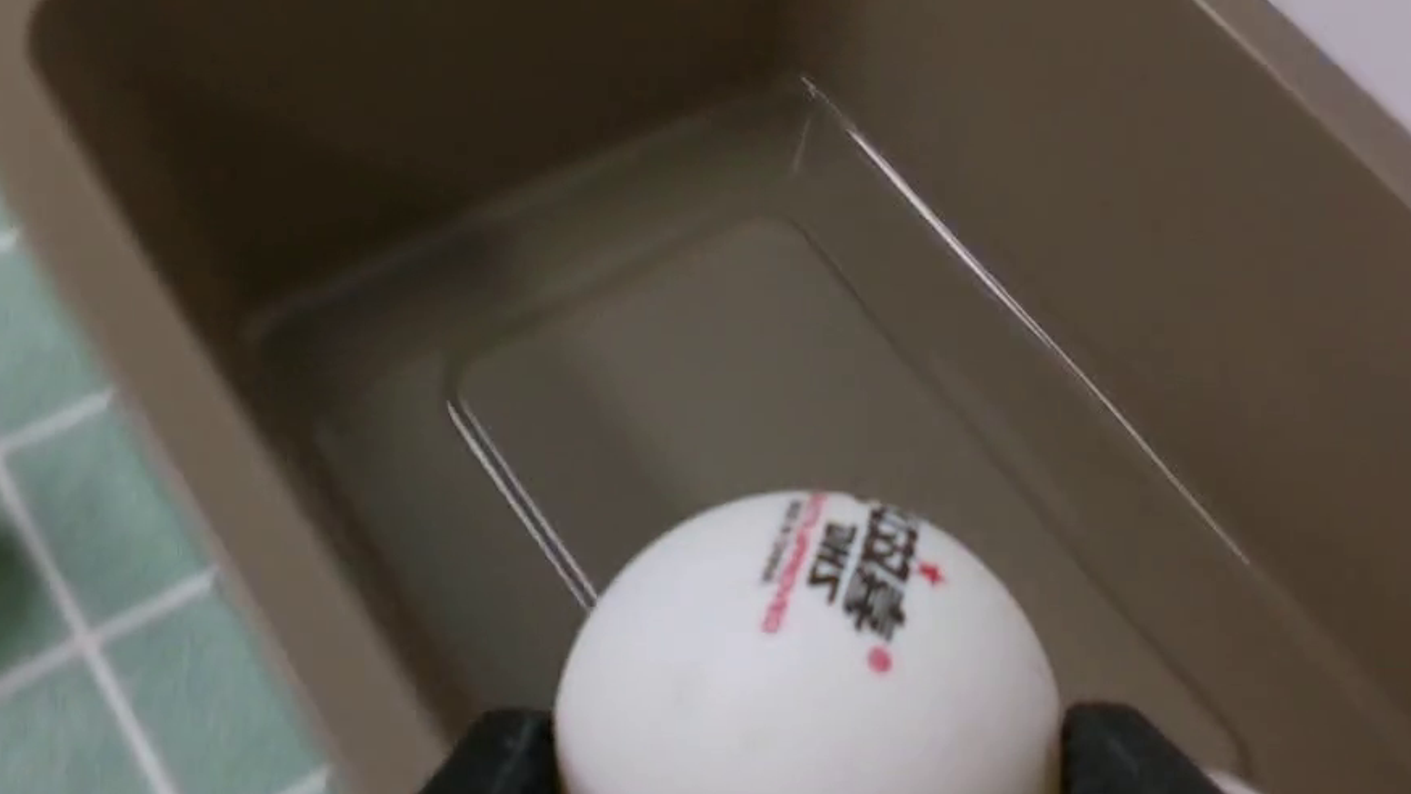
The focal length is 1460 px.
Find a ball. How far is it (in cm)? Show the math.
Location: (808, 706)
Edge pixels: (557, 742), (1057, 742)
Size in the image = 1057 - 557 = 500 px
Actual size: about 3.7 cm
Depth = focal length * actual size / size in the image = 1460 * 3.7 / 500 = 10.8 cm
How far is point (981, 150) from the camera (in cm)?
35.5
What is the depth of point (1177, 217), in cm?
31.8
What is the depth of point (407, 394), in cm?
31.8
